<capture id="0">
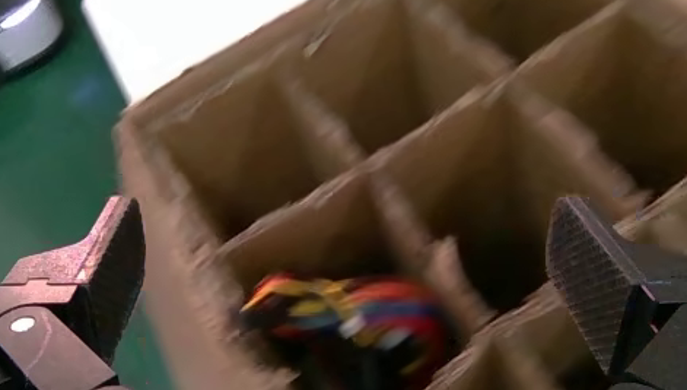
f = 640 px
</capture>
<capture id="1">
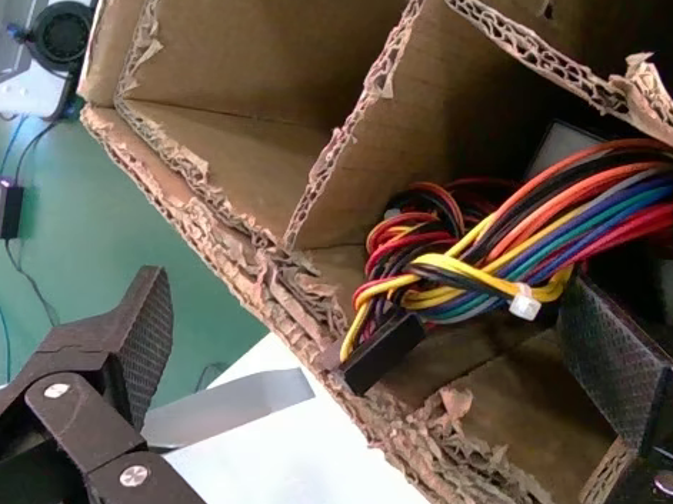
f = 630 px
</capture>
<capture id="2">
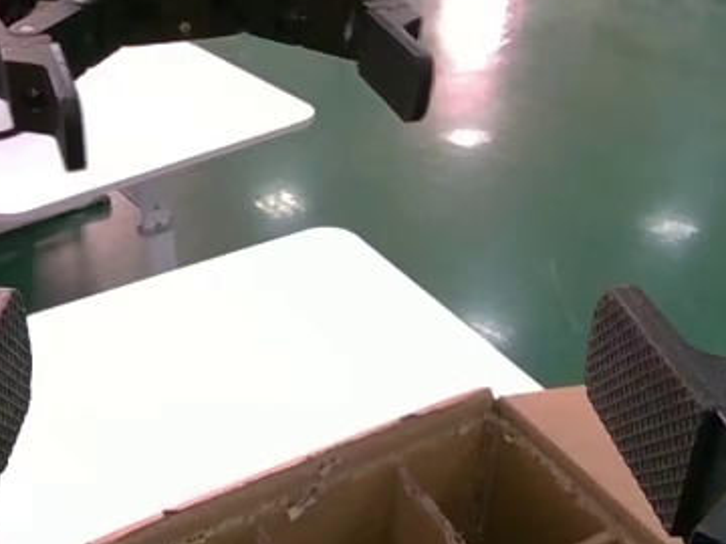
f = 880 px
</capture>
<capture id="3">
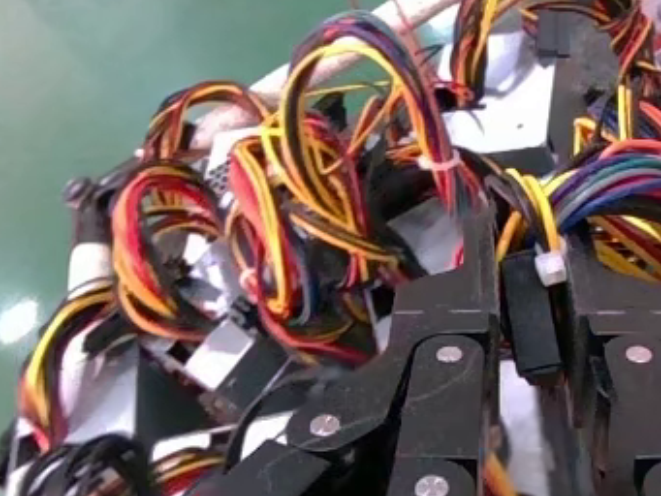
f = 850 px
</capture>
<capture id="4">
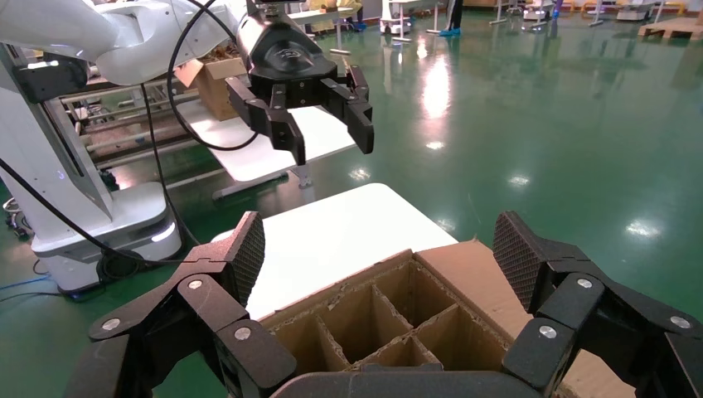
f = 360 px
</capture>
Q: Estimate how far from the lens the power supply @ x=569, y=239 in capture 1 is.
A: The camera is 14.3 centimetres from the power supply @ x=569, y=239 in capture 1.
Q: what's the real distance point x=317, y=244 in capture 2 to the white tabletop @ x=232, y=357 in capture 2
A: That's roughly 26.5 centimetres.
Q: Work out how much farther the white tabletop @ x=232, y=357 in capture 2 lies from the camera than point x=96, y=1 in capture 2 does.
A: 69.4 centimetres farther.
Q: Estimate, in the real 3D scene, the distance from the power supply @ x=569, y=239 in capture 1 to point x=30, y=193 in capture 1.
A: About 234.8 centimetres apart.
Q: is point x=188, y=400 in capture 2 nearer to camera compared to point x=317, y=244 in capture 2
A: yes
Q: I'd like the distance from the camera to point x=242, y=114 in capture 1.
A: The depth is 27.4 centimetres.
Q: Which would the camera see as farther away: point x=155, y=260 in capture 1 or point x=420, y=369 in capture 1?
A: Point x=155, y=260 in capture 1, by depth.
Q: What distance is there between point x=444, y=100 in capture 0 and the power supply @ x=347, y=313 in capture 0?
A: About 19.4 centimetres.
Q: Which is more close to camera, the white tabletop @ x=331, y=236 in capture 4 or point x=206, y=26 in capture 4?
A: Point x=206, y=26 in capture 4 is in front.
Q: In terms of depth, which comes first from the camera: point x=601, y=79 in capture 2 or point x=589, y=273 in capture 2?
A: It's point x=589, y=273 in capture 2.
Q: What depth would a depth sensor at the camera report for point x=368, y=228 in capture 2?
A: Somewhere near 269.0 centimetres.
